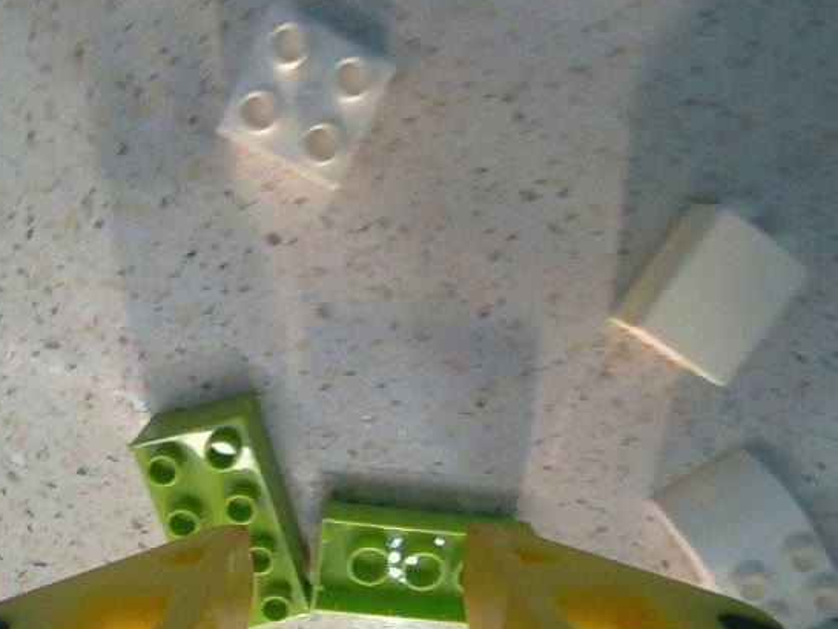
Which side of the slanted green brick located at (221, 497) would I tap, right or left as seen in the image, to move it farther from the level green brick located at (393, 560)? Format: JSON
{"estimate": "right"}
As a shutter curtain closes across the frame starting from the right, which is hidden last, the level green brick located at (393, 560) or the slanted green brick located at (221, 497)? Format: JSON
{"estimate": "the slanted green brick"}
